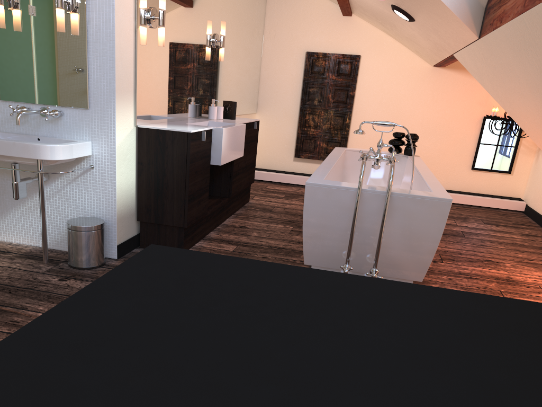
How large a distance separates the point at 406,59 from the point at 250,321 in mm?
5463

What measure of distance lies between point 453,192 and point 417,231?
3390 mm

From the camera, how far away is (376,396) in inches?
23.7

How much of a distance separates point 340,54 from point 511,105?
9.37ft

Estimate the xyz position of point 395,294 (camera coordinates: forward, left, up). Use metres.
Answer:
(0.91, -0.24, -0.14)

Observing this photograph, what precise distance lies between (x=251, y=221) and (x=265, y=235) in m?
0.42

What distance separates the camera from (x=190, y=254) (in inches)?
40.7

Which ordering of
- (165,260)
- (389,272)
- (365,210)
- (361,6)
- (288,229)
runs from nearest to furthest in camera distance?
(165,260) < (365,210) < (389,272) < (288,229) < (361,6)

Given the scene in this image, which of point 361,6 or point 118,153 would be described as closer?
point 118,153

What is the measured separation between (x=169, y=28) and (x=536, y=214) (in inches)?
166

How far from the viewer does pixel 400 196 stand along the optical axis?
8.39 feet

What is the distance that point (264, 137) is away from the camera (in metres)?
6.13

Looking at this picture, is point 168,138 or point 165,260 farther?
point 168,138

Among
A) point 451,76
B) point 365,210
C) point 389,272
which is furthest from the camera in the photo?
point 451,76

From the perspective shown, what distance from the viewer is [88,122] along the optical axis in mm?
2816

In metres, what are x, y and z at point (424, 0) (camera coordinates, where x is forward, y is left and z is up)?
(3.09, -1.01, 1.46)

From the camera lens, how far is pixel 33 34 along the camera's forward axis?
8.95 ft

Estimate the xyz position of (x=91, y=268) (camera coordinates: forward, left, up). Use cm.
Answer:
(285, 109, -28)

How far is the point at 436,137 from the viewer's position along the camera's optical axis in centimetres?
568

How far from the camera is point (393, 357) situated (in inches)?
27.2

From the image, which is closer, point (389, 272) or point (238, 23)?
point (389, 272)

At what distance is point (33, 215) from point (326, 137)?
3752mm

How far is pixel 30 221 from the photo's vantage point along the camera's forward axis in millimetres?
3107
